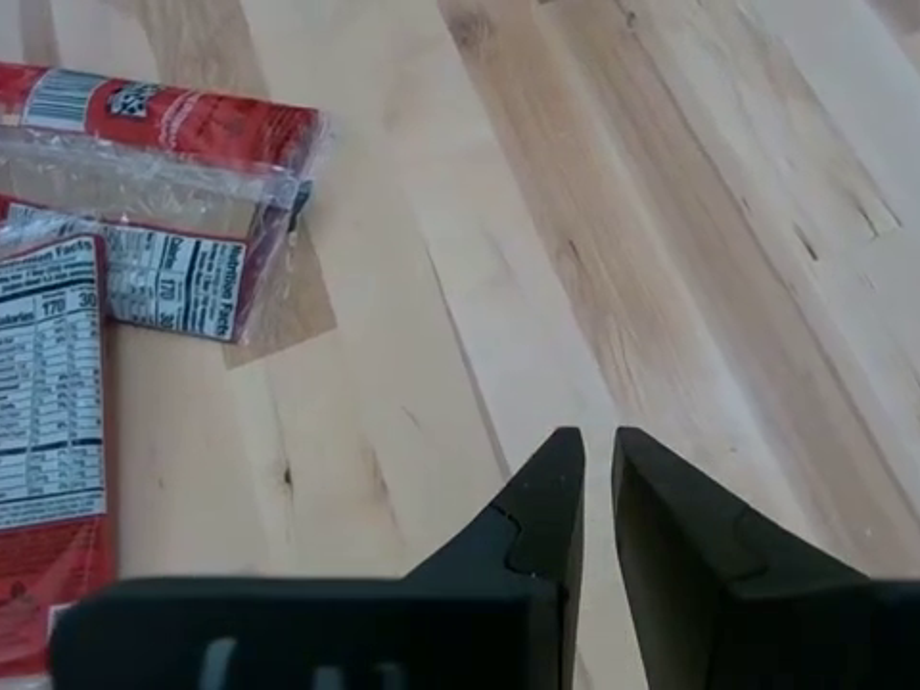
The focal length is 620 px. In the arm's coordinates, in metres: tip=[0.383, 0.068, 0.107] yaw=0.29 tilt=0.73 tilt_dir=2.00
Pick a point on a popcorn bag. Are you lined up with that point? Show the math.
Popcorn bag: at (16, 443)
Going straight down, the gripper lands at: (610, 520)
Gap right in the image ≈ -0.210 m
Gap up in the image ≈ 0.025 m
Image right, in the arm's axes = (cos(yaw), sin(yaw)) = (cos(0.29), sin(0.29)) = (0.958, 0.286)
Image up, in the arm's axes = (-sin(yaw), cos(yaw)) = (-0.286, 0.958)
Move = gap right × image right + gap up × image up = -0.210 × (0.958, 0.286) + 0.025 × (-0.286, 0.958) = (-0.208, -0.036) m
New position = tip + move = (0.383, 0.068) + (-0.208, -0.036) = (0.175, 0.032) m
Length of the move = √((-0.208)² + (-0.036)²) = 0.211 m
Lined up (within 0.02 m)? 0.211 ≥ 0.02, so no
